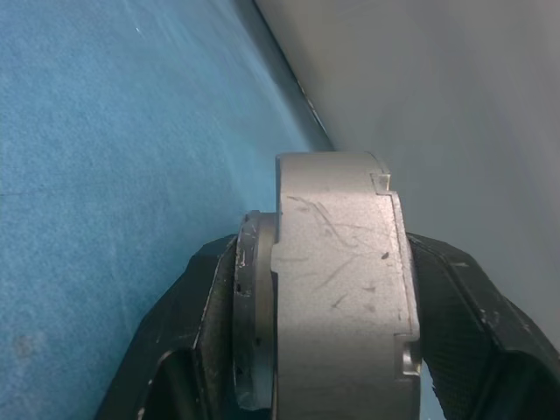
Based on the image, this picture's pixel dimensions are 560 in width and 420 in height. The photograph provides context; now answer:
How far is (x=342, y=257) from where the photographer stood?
0.073 metres

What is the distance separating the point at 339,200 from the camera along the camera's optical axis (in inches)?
3.20

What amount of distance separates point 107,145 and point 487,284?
5.01 inches

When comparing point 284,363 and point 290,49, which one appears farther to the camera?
point 290,49

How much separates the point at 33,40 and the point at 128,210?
7.4 cm

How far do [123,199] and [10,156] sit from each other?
0.034 m

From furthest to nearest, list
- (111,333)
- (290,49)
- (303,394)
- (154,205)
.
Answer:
(290,49), (154,205), (111,333), (303,394)

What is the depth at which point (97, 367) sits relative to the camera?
3.26 inches

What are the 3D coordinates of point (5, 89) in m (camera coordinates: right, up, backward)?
(-0.084, 0.038, -0.104)

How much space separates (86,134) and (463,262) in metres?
0.124

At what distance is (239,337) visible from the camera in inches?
3.10

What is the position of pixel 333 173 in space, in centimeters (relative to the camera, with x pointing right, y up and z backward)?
(1.4, 1.0, -8.8)

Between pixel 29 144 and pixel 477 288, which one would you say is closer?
pixel 477 288

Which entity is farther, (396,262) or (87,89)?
(87,89)

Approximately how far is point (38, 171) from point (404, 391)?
0.109m

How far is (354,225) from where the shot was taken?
78mm

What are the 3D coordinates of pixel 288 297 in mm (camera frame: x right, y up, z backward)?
(2, -17, -69)

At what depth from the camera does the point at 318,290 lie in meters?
0.070

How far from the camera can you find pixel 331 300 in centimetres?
6.9

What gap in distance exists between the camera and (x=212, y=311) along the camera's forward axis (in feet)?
0.225

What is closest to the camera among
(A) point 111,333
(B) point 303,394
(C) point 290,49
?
(B) point 303,394

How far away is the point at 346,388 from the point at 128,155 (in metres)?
0.114

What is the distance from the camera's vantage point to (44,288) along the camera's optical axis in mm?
83
